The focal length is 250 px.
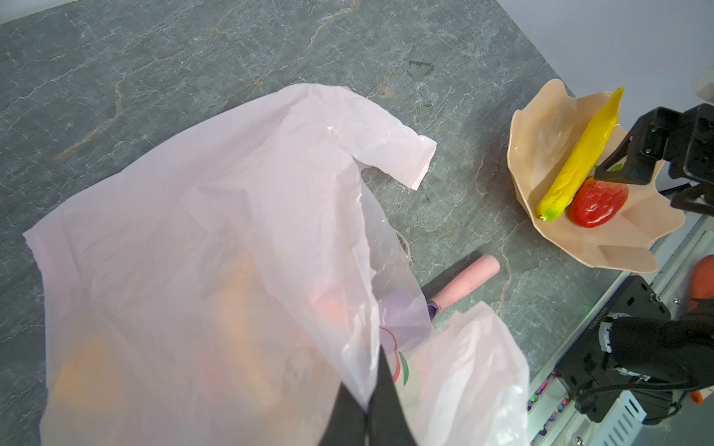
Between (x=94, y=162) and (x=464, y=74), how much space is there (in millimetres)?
510

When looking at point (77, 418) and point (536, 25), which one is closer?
point (77, 418)

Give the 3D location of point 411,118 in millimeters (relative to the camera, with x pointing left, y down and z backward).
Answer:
(-77, -139, -368)

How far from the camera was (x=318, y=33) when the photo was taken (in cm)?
37.4

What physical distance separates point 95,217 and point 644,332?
1.982 feet

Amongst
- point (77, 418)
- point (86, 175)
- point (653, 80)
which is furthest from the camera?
point (653, 80)

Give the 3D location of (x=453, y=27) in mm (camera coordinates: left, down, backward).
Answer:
(-162, -309, -429)

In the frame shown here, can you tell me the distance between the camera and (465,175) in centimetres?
36.0

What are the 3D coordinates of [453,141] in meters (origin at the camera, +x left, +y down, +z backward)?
(-0.140, -0.109, -0.371)

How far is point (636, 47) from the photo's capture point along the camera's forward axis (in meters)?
0.398

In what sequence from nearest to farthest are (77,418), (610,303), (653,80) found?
(77,418)
(610,303)
(653,80)

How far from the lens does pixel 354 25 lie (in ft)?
1.278

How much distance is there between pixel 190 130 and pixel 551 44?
2.015 ft

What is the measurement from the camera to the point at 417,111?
1.223 ft

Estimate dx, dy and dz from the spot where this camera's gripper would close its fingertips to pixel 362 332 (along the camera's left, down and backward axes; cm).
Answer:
(-0.1, -1.3, 0.6)

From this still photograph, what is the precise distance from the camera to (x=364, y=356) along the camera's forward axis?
0.272 ft

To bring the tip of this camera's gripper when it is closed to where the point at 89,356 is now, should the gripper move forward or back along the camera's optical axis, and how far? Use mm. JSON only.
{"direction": "forward", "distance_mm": 141}

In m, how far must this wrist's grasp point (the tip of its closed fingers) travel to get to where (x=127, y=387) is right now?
0.278

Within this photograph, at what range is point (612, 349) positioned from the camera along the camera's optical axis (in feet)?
1.001

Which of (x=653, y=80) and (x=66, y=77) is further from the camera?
(x=653, y=80)

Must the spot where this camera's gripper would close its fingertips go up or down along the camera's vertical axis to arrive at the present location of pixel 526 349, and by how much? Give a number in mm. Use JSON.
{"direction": "down", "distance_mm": 102}

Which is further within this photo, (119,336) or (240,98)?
(240,98)

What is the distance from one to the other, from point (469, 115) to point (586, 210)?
20.4 cm

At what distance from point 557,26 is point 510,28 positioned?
3.07 inches

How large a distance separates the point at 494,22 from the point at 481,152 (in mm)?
259

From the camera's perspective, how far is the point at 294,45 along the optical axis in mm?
361

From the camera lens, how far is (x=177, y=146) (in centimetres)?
28.9
